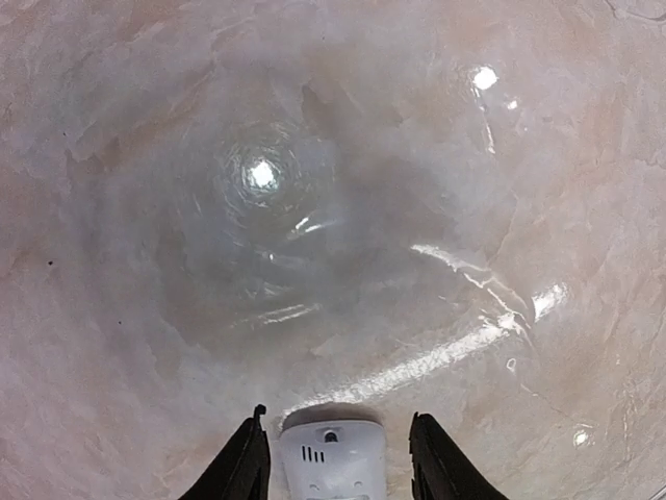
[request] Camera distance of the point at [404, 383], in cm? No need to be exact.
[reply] It's about 15 cm away.
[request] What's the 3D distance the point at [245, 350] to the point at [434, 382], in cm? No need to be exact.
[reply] Straight line: 8 cm.
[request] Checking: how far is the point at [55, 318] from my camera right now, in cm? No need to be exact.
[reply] About 14 cm from the camera.
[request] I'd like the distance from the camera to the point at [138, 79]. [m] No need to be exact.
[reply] Depth: 0.13 m.
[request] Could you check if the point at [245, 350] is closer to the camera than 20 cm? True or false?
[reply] true
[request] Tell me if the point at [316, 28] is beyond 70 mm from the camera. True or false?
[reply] true
